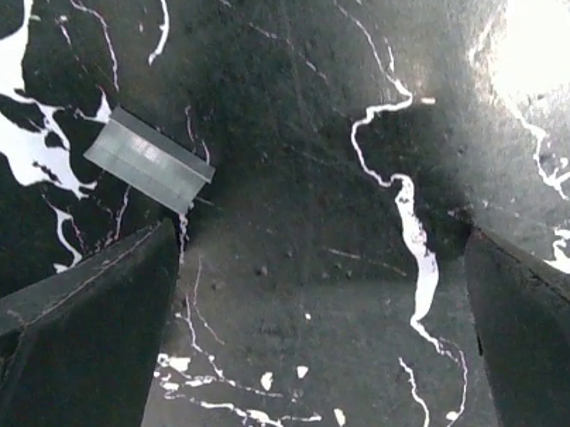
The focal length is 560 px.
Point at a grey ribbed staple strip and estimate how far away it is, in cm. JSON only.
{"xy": [129, 148], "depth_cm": 13.8}
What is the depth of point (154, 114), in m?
0.136
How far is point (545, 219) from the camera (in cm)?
14.9
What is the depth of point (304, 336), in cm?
16.7
